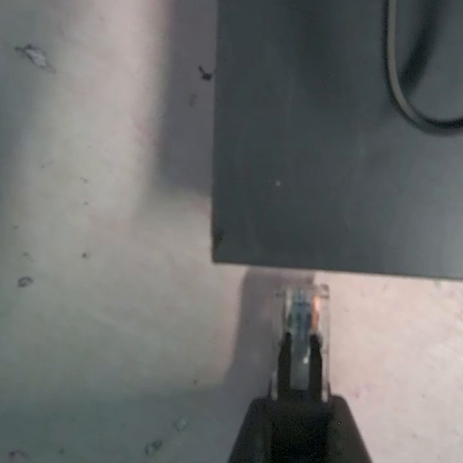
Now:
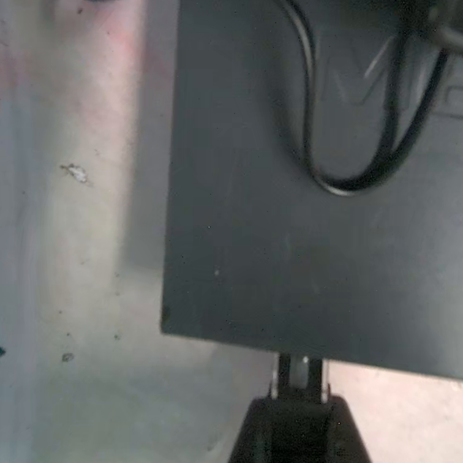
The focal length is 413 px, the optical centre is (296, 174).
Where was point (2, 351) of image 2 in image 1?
out of view
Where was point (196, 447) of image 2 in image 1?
[179, 380]
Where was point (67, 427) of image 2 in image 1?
[24, 366]
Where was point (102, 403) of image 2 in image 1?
[67, 334]
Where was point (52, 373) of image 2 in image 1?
[5, 301]
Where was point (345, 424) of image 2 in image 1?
on the gripper
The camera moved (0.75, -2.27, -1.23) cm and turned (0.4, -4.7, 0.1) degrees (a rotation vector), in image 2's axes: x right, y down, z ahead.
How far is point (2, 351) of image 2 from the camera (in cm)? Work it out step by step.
Match in image 1: out of view, so can't triangulate
Depth by eye ≈ 11.4 cm
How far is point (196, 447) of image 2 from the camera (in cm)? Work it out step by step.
Match in image 1: (179, 380)
Lens distortion: small, but non-square pixels can throw off triangulation
Depth by eye ≈ 11.2 cm
